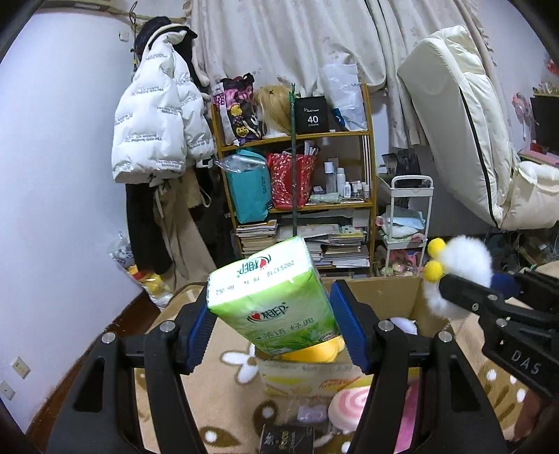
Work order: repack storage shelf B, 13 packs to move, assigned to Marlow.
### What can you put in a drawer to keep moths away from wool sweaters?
Cedar blocks or lavender sachets

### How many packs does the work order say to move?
The work order says to move 13 packs.

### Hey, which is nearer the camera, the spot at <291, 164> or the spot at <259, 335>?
spot at <259, 335>

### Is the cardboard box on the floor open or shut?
The cardboard box is open.

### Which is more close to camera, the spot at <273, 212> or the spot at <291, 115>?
spot at <291, 115>

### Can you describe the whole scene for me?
A gripper holds a green and white package in a cluttered room, above an open box on a beige and brown patterned rug. Behind it is a shelving unit filled with bags, bottles and stacks of papers. Jackets hang on the wall at the left, and pale curtains hang at the back.

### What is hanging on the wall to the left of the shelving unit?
A white puffer jacket and other clothes

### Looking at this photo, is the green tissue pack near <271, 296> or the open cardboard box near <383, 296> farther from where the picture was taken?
open cardboard box

